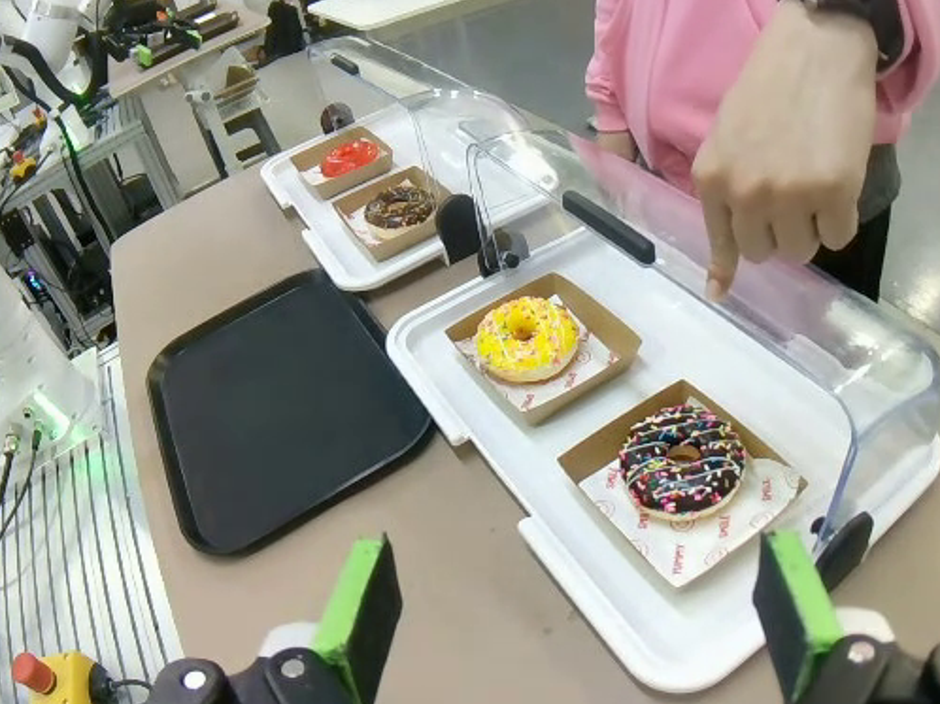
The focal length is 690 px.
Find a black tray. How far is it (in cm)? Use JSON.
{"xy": [282, 404], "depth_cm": 68.9}
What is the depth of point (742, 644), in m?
0.39
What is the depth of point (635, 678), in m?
0.40
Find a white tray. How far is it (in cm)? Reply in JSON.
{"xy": [682, 640], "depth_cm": 40.8}
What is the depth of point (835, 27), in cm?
29.4
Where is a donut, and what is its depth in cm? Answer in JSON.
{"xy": [682, 457], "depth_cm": 48.8}
